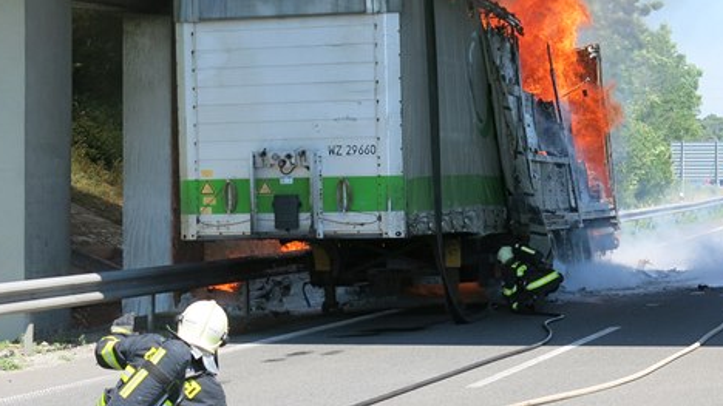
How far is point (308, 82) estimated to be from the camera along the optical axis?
40.4 feet

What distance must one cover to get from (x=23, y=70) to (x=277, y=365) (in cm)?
529

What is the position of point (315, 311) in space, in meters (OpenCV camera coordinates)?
(-0.62, 1.46, 15.71)

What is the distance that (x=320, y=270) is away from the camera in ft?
46.9

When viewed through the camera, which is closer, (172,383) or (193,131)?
(172,383)

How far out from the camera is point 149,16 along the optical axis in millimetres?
17120

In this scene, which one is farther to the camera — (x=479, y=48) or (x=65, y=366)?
(x=479, y=48)

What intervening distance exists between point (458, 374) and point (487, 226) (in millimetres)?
5161

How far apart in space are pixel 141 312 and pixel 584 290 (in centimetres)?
659

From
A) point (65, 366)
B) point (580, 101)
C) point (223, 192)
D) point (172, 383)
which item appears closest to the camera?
point (172, 383)

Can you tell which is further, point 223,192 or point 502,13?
point 502,13

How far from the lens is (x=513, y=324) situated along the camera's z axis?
13.3m

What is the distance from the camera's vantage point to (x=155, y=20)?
674 inches

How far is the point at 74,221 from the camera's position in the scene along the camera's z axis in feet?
71.8

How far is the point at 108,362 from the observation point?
4706mm

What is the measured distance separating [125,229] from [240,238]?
506 centimetres

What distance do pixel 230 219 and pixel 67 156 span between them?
2875 mm

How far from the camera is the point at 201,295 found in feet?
53.5

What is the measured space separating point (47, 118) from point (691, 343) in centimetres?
783

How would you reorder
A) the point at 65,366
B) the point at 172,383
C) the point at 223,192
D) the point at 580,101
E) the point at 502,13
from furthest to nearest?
1. the point at 580,101
2. the point at 502,13
3. the point at 223,192
4. the point at 65,366
5. the point at 172,383

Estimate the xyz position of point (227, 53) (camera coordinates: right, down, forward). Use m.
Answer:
(-1.43, -1.61, 12.51)

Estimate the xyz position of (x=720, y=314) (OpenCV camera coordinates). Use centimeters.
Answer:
(425, 132, 1363)

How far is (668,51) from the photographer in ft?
251
